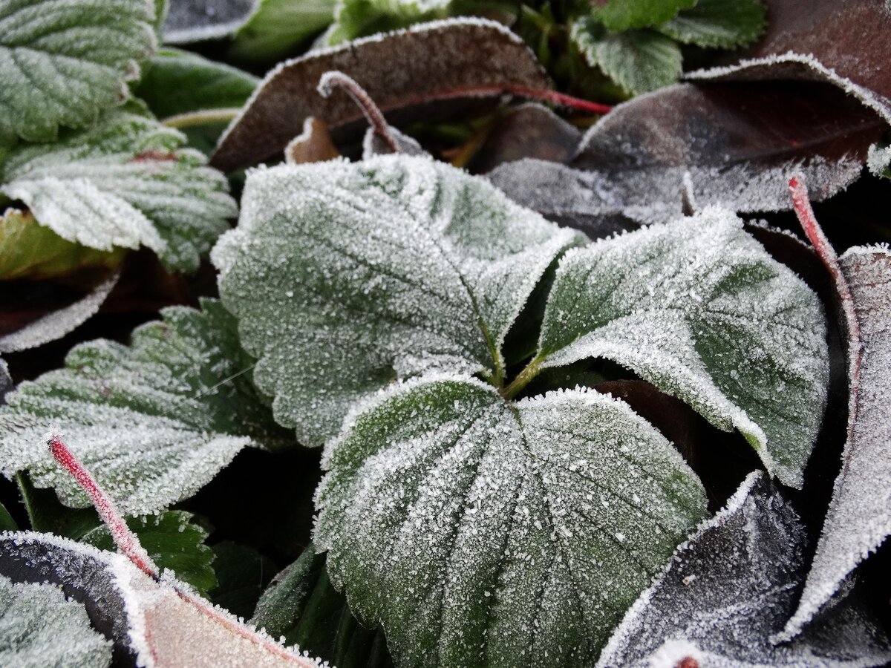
How long is the reddish leaf stalk near x=839, y=286?
Answer:
Around 3.4 cm, longest side.
how far away is the red stem near x=103, y=508 from the reddish leaf stalk near x=839, y=286
Answer:
They're about 9.4 cm apart.
Depth of the frost-covered leaf near x=705, y=148 from the viewer?
Answer:
16.5 cm from the camera.
real length of the red stem near x=103, y=508?
Answer:
Around 2.1 cm long.
Which is further into the scene, the red stem near x=103, y=508 or the brown leaf near x=384, y=80?
Answer:
That's the brown leaf.
Which sits in front relative to the camera, the leaf stem near x=201, y=117 or the reddish leaf stalk near x=839, y=286?
Answer:
Going with the reddish leaf stalk.
Tell me the width of the red stem near x=103, y=508 in the real world.
Answer:
About 0.2 cm, judging by the image.
